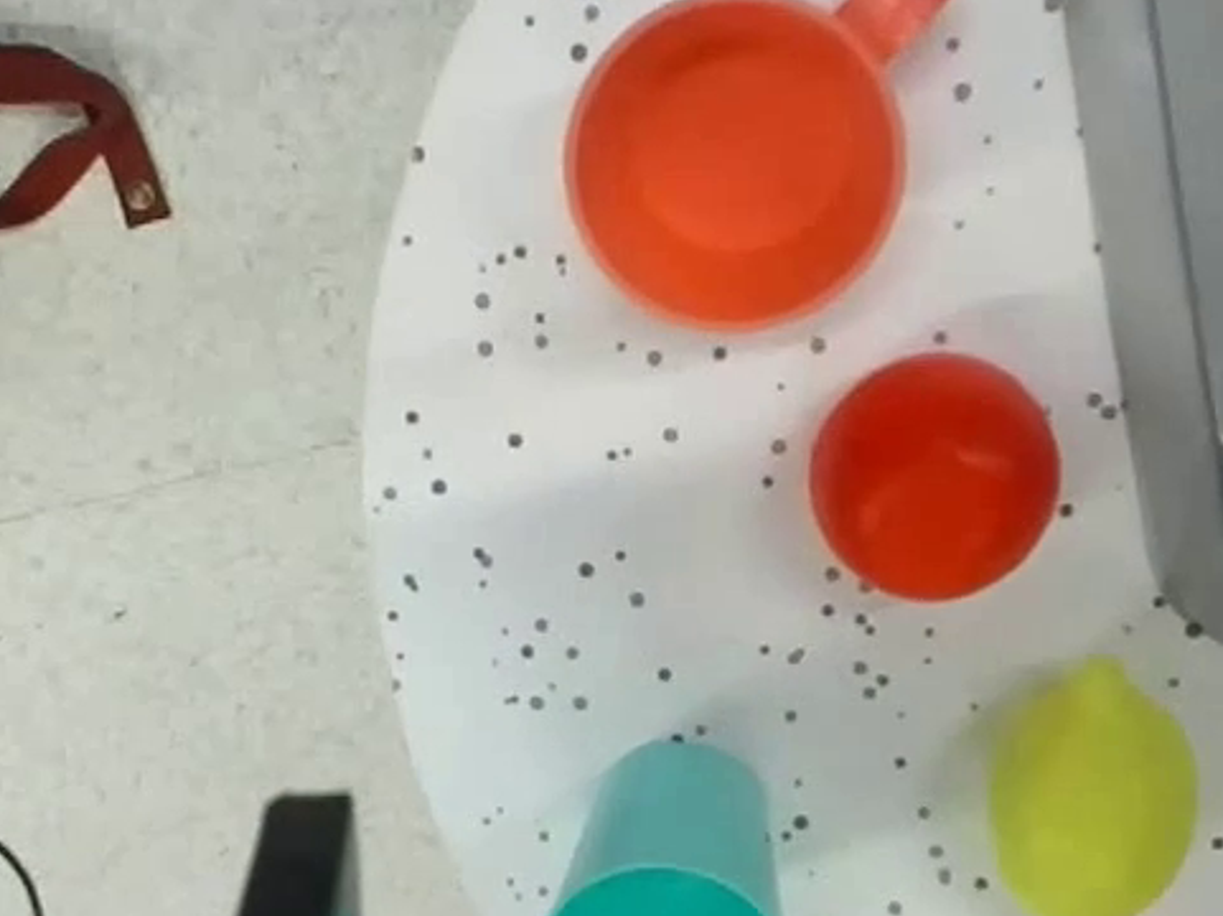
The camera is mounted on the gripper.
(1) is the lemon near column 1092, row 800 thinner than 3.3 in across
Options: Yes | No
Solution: Yes
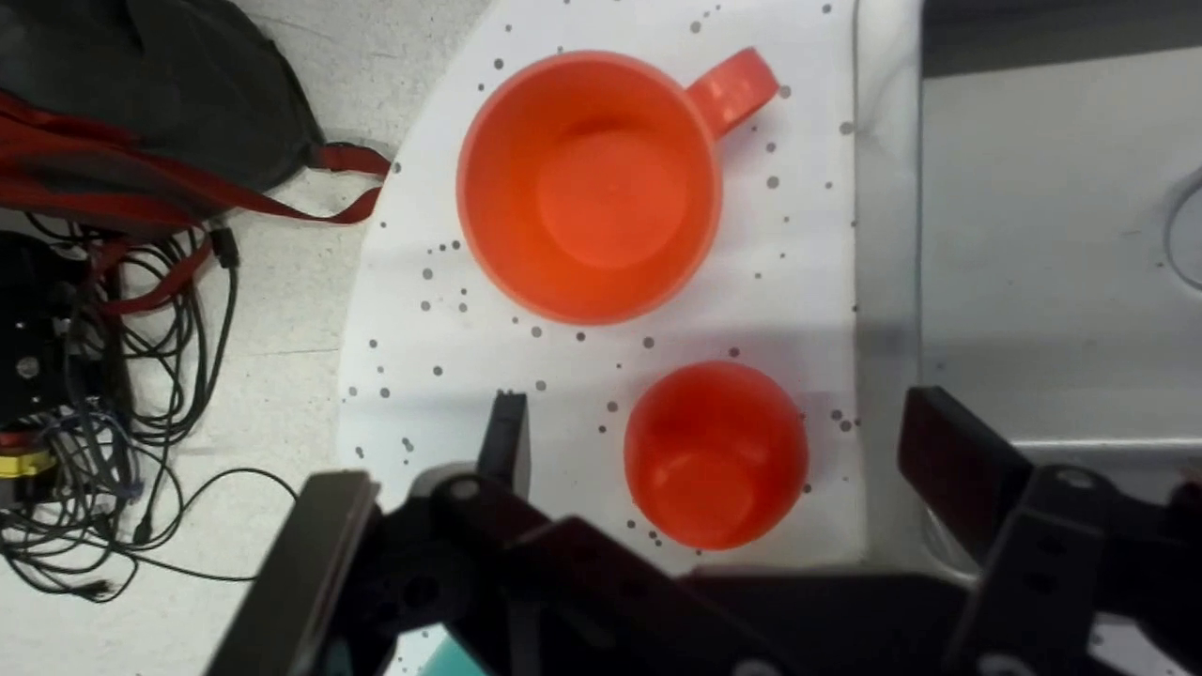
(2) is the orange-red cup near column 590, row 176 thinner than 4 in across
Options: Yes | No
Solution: Yes
